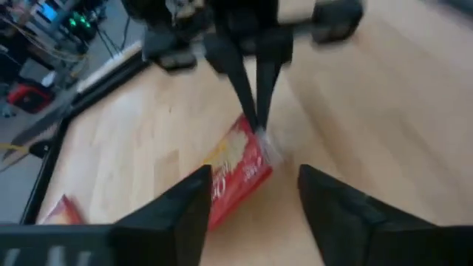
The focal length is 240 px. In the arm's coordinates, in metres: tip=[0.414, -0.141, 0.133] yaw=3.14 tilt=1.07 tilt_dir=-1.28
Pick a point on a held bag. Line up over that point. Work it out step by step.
Held bag: pixel (236, 174)
Where the gripper would land: (325, 242)
Error right in the picture ≈ -0.047 m
Error up in the picture ≈ 0.044 m
Picture right, in the arm's axes = (cos(yaw), sin(yaw)) = (cos(3.14), sin(3.14)) = (-1.000, 0.002)
Picture up, in the arm's axes = (-sin(yaw), cos(yaw)) = (-0.002, -1.000)
Move = error right * picture right + error up * picture up = -0.047 * (-1.000, 0.002) + 0.044 * (-0.002, -1.000) = (0.047, -0.044) m
Target = tip + move = (0.414, -0.141) + (0.047, -0.044) = (0.461, -0.185) m
Length of the move = sqrt(0.047^2 + (-0.044)^2) = 0.064 m
Lined up before moving (within 0.02 m)? 0.064 >= 0.02, so no
